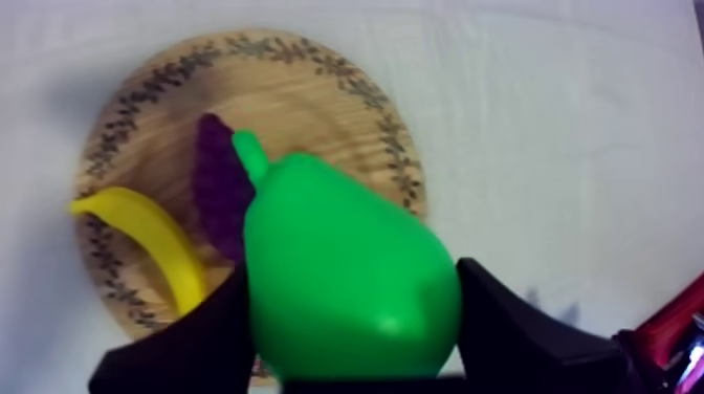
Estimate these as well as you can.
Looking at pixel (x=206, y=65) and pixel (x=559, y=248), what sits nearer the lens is pixel (x=206, y=65).
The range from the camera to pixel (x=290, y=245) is 11.2 cm.
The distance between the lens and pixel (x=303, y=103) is 36.9 cm.
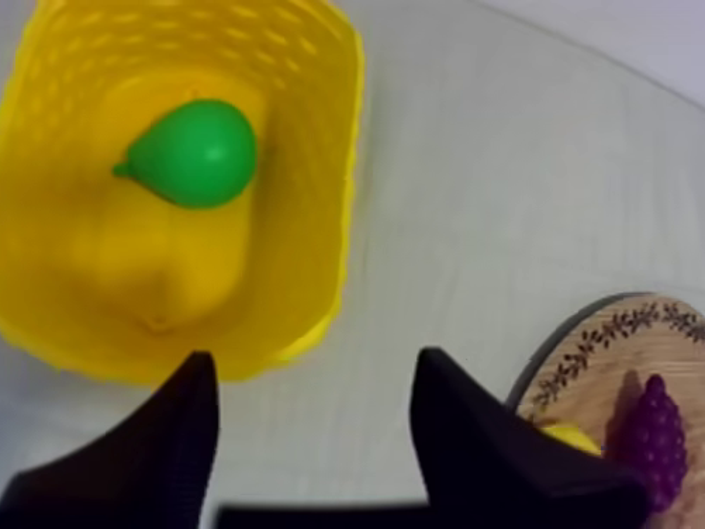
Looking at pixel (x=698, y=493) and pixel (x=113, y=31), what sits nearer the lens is pixel (x=113, y=31).
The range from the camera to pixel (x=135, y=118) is 34.5 cm.
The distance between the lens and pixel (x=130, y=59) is 32.8 cm.
